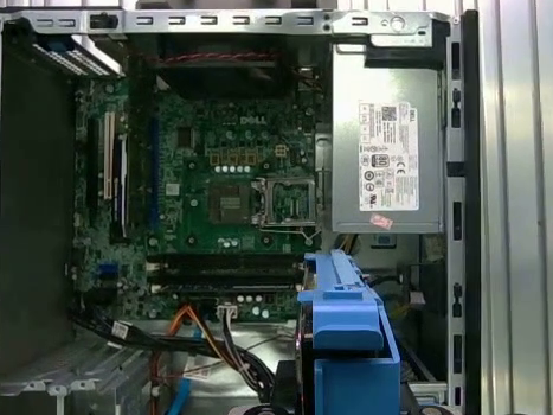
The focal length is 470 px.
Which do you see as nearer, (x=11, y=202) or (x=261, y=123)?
(x=11, y=202)

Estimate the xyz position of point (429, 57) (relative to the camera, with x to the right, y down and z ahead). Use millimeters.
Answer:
(108, -106, 323)

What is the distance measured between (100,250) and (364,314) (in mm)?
413

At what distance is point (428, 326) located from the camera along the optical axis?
0.411m

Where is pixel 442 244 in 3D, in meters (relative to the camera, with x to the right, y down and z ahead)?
(0.120, 0.027, 0.331)

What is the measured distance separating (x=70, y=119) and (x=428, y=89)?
347 millimetres

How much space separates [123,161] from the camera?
16.31 inches

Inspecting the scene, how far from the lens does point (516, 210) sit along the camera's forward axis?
0.482 meters

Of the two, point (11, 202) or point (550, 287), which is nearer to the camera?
point (11, 202)

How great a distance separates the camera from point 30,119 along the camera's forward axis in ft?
1.275

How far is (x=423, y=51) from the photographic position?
32.0 centimetres

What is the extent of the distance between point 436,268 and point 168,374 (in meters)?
0.265

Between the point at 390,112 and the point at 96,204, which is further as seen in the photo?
the point at 96,204

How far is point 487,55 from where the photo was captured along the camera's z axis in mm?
486

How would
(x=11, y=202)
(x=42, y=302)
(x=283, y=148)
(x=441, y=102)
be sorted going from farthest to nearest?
1. (x=283, y=148)
2. (x=42, y=302)
3. (x=11, y=202)
4. (x=441, y=102)

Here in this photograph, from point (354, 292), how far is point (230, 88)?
0.288m

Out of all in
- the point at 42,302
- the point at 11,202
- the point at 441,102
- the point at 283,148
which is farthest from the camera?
the point at 283,148

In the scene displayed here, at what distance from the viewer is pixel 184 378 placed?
439mm

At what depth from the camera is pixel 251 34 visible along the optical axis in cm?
32.5

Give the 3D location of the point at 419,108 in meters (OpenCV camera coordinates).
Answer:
(0.103, -0.071, 0.329)

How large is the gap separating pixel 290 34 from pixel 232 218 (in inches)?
8.15

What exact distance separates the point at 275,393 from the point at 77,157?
41.9 cm

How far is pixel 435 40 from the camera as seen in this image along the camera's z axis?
320 millimetres
